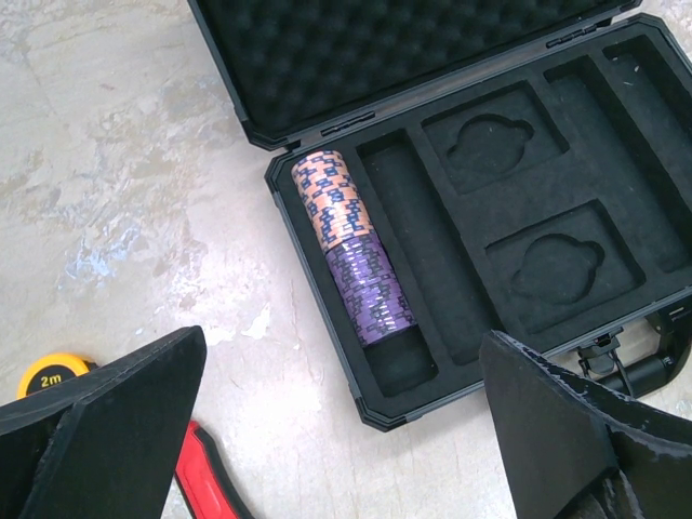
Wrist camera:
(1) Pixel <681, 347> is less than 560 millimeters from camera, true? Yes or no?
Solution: yes
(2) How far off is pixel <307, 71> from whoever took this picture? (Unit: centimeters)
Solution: 34.6 centimeters
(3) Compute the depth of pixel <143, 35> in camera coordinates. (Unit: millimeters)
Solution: 448 millimeters
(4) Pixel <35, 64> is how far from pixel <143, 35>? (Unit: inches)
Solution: 4.1 inches
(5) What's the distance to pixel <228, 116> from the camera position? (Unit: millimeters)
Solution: 420 millimeters
